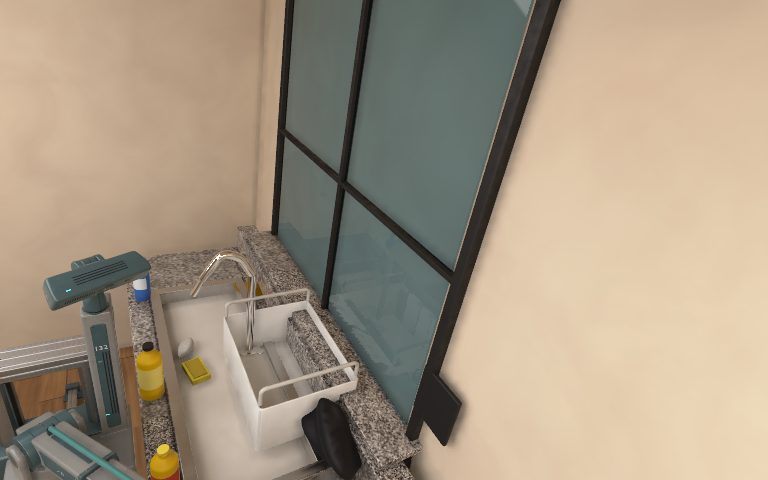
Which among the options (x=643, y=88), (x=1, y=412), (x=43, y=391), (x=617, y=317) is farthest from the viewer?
(x=43, y=391)

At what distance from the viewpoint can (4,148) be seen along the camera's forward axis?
2155 mm

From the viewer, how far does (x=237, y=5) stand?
2.37 m

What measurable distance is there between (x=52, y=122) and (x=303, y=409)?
6.593 ft

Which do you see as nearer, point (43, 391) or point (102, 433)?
point (102, 433)

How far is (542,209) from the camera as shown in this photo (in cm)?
98.4

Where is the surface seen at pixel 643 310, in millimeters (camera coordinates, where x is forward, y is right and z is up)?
(813, 503, -137)

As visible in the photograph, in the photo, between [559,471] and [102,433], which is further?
[102,433]

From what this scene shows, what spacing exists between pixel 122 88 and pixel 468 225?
215.9 centimetres

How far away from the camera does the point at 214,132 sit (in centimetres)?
263.9

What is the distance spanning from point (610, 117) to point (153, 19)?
7.713 ft

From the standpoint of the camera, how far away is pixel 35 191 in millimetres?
2311

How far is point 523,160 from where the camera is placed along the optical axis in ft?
3.33

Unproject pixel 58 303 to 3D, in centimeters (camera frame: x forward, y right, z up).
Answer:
(108.9, -84.5, -16.5)

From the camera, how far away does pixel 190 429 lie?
165.5 cm

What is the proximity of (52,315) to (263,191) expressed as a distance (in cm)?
153.7

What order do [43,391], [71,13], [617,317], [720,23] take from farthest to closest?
1. [43,391]
2. [71,13]
3. [617,317]
4. [720,23]

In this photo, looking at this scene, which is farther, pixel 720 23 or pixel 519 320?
pixel 519 320

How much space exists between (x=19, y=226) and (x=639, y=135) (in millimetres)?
2971

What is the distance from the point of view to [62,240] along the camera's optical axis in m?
2.50

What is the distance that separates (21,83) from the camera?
2.07 m

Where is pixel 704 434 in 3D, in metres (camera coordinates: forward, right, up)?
(0.746, 0.570, -0.346)

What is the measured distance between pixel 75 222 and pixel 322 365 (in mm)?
1834
